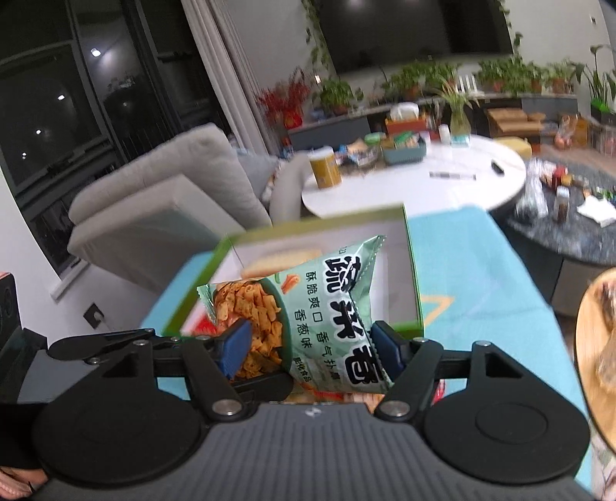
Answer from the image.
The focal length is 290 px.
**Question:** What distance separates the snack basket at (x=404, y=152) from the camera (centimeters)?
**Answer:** About 88.0 centimeters.

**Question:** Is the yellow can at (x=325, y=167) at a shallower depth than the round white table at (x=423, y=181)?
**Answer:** No.

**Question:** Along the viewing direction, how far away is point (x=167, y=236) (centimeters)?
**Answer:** About 56.1 centimeters.

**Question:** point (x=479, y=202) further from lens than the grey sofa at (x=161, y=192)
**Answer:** Yes.

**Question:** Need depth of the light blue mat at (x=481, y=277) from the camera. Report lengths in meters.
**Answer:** 0.297 meters from the camera.

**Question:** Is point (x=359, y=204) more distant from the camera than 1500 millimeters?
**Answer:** No.

